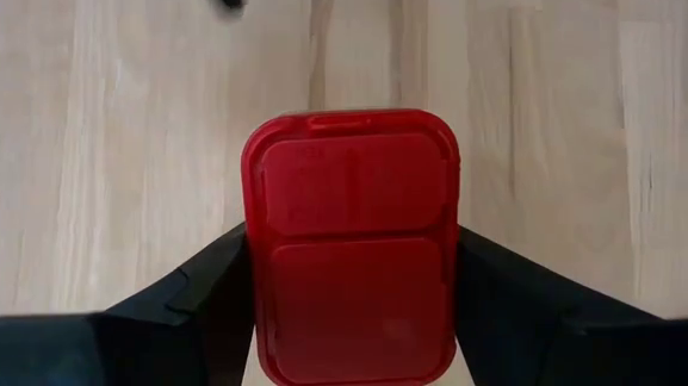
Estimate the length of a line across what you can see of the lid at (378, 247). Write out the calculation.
True span: about 4.6 cm
Edges: (248, 247), (456, 247)
Span in the image = 456 - 248 = 208 px
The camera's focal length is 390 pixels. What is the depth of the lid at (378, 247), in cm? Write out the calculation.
Depth = focal length * true span / span in the image = 390 * 4.6 / 208 = 8.6 cm
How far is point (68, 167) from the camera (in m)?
0.217
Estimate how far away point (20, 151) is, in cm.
21.8
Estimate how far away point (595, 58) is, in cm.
23.0
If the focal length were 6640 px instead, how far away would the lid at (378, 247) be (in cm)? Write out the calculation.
Depth = focal length * true span / span in the image = 6640 * 4.6 / 208 = 146.8 cm
